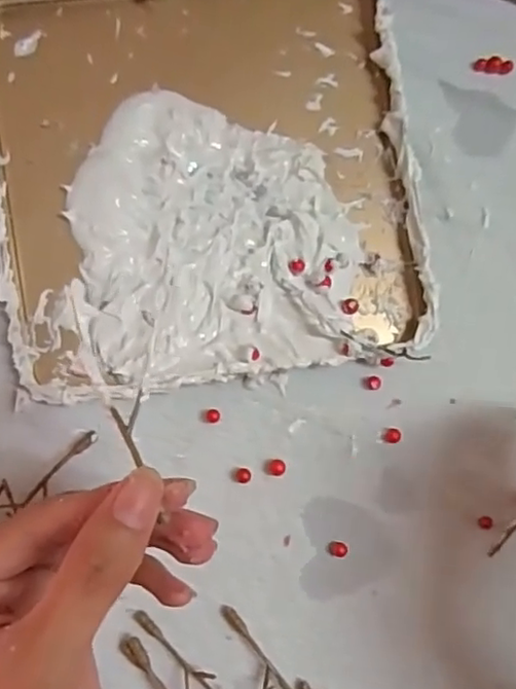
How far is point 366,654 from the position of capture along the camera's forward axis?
28.9cm

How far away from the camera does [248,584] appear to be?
0.935 feet

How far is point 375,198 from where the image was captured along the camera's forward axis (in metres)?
0.32

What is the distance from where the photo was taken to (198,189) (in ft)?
1.02

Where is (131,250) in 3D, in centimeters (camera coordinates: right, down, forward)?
(-5.8, -4.2, 29.9)

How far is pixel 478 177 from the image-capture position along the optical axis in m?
0.34

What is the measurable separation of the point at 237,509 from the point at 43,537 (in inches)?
4.33

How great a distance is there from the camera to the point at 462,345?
0.33 metres

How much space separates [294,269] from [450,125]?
0.359ft

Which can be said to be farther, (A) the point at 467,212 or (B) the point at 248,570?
(A) the point at 467,212

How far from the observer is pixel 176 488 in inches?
7.94

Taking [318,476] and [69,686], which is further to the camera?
[318,476]

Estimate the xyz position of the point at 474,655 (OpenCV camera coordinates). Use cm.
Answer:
(10.0, 14.4, 29.4)

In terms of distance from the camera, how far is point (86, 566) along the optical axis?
17.6 centimetres

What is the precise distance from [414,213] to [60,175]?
0.16 meters

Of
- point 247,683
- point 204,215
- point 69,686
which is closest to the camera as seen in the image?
point 69,686

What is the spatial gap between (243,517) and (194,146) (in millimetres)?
171

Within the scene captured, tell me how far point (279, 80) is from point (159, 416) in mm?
168

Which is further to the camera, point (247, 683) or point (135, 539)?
point (247, 683)

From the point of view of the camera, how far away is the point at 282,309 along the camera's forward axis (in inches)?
12.00

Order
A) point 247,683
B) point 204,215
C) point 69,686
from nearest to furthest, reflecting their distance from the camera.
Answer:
point 69,686, point 247,683, point 204,215

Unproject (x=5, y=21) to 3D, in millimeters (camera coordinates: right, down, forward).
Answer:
(-116, -146, 310)

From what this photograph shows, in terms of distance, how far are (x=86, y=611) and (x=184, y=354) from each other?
0.450ft
